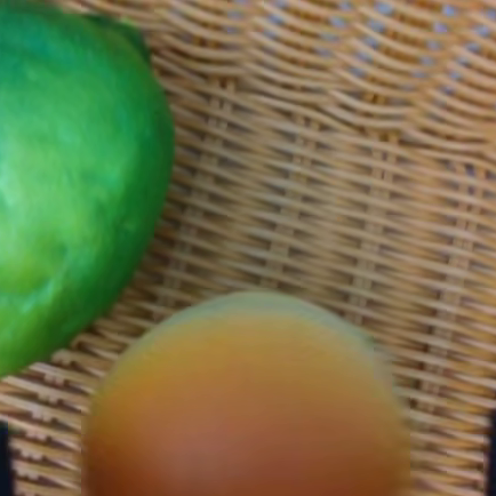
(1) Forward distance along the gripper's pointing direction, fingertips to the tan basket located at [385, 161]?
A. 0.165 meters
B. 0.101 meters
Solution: B. 0.101 meters
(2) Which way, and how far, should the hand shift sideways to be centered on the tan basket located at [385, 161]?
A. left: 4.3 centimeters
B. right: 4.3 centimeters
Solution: B. right: 4.3 centimeters
